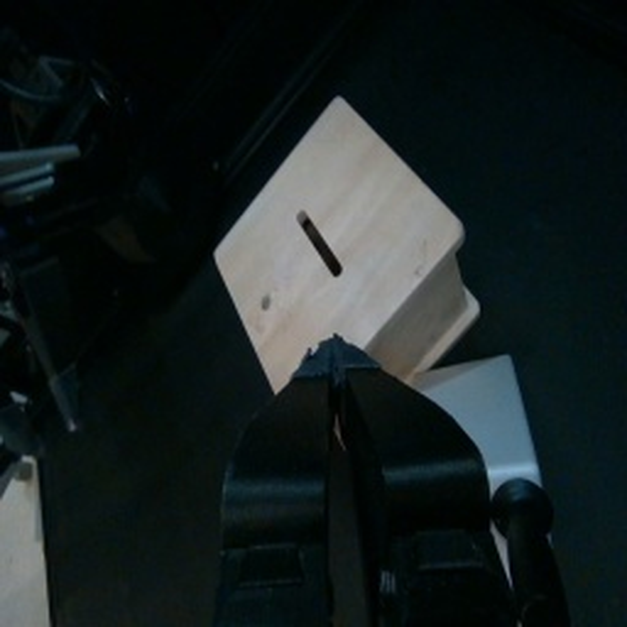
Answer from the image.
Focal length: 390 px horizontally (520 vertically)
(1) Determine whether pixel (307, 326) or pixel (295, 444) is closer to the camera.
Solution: pixel (295, 444)
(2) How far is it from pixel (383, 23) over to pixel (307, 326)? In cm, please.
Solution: 37.9
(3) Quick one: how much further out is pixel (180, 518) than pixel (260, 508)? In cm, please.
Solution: 33.5
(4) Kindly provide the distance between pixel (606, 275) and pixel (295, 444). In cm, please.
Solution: 31.4
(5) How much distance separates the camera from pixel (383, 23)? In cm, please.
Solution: 49.8
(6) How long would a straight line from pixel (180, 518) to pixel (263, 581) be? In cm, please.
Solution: 38.6
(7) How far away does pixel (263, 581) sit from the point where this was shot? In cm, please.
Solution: 6.8
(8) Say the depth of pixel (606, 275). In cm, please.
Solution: 29.3
